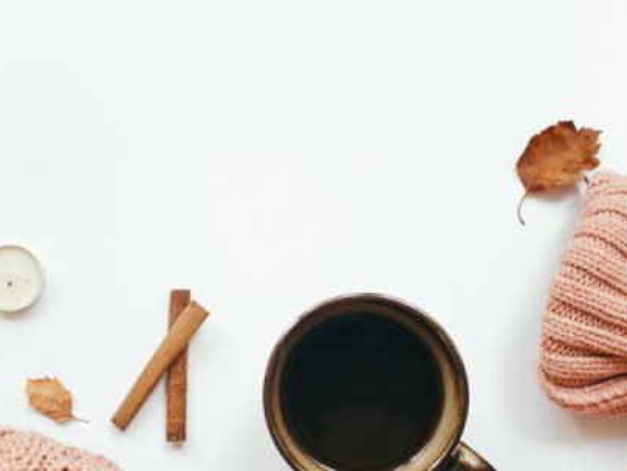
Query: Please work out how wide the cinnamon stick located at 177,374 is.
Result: 0.4 in
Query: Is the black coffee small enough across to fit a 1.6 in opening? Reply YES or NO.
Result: NO
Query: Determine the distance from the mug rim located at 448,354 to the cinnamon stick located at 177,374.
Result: 6.4 in
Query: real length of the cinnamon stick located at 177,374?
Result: 3.4 in
